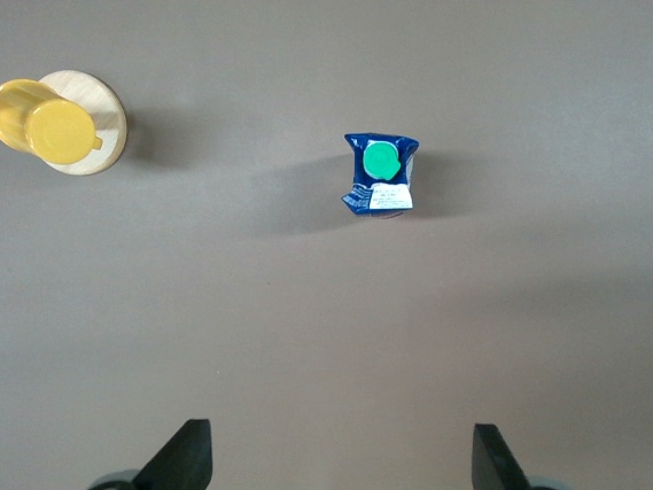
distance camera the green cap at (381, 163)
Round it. about 0.39 m
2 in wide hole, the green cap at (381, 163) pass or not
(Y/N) Y
